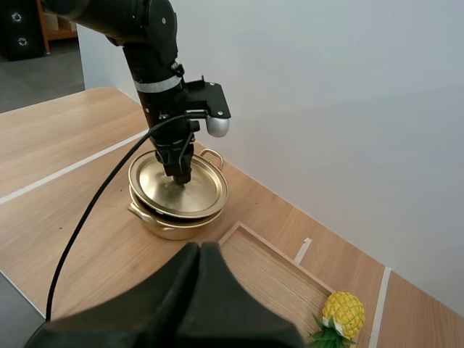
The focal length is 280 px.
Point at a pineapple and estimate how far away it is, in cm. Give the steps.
Pixel: (344, 318)
Edges: (314, 317), (361, 326)
Size in pixels = √((361 − 314)² + (326 − 317)²) = 48 px
True size ≈ 7.2 cm
Depth = focal length × true size ÷ size in pixels = 280 × 7.2 ÷ 48 = 42.0 cm
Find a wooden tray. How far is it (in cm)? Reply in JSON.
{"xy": [280, 284], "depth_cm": 47.3}
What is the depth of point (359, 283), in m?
0.526
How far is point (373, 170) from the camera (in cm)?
49.5
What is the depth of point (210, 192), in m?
0.498
